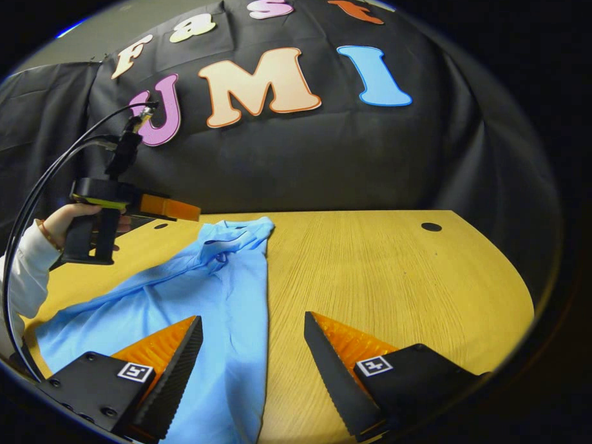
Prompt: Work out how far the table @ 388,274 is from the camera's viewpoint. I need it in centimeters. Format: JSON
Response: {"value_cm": 29.6}

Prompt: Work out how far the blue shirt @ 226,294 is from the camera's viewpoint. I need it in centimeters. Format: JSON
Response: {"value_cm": 26.5}

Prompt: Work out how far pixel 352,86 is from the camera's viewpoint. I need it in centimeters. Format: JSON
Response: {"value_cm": 46.7}

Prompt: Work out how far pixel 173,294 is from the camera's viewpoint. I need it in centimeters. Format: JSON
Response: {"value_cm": 26.1}

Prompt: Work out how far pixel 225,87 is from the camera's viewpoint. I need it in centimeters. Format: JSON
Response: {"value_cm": 50.8}

